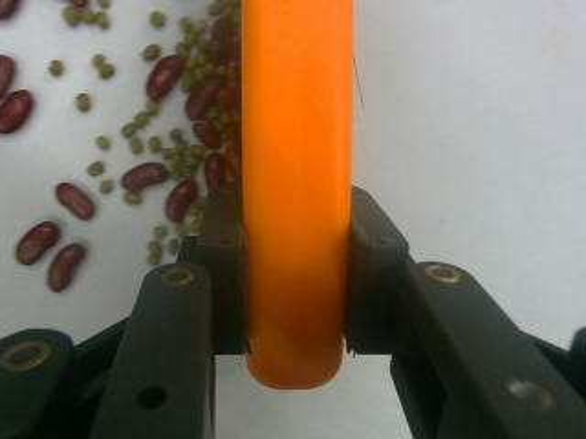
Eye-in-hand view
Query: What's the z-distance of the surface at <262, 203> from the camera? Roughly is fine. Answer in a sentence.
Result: The distance between the lens and the surface at <262, 203> is 79 millimeters.
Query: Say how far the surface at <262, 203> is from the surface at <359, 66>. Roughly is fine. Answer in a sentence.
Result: Measured point to point, the surface at <262, 203> and the surface at <359, 66> are 100 millimeters apart.
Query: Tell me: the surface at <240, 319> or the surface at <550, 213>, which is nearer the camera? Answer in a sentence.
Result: Of the surface at <240, 319> and the surface at <550, 213>, the camera is closer to the surface at <240, 319>.
